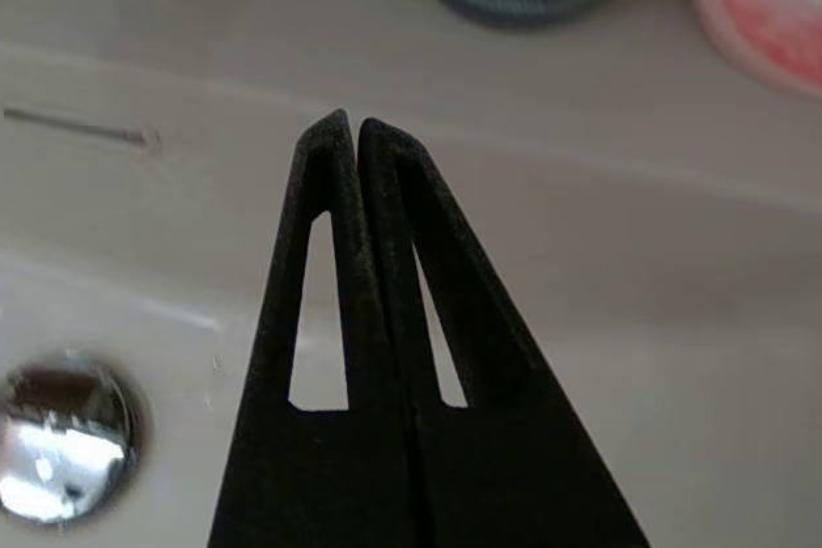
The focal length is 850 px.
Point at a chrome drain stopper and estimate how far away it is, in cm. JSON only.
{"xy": [58, 440], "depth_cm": 33.6}
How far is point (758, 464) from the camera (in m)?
0.255
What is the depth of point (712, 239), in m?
0.246
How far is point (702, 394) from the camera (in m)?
0.273
